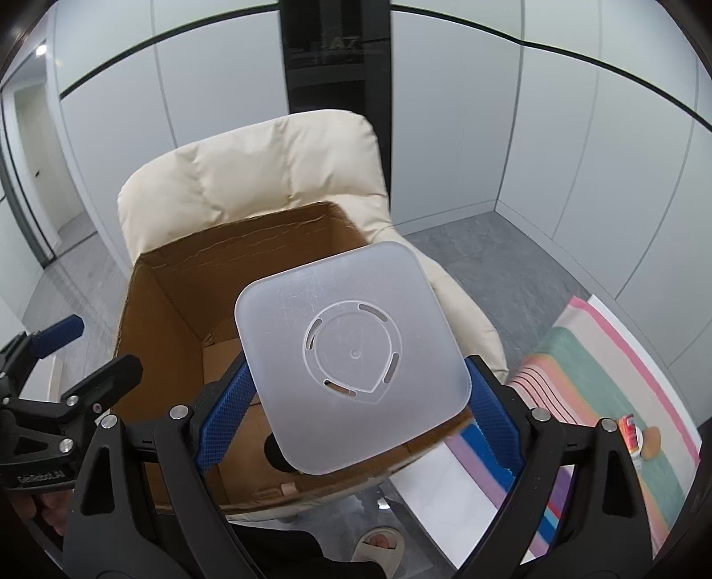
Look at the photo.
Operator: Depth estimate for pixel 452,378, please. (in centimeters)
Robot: roughly 10.1 centimeters
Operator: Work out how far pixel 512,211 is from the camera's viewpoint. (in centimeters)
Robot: roughly 135.8 centimeters
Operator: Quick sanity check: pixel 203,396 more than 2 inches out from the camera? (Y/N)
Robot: Y
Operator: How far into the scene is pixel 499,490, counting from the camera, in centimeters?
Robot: roughly 22.9 centimeters
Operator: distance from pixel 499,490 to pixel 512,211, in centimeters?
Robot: roughly 149.1 centimeters
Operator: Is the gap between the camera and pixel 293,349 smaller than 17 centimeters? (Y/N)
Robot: Y
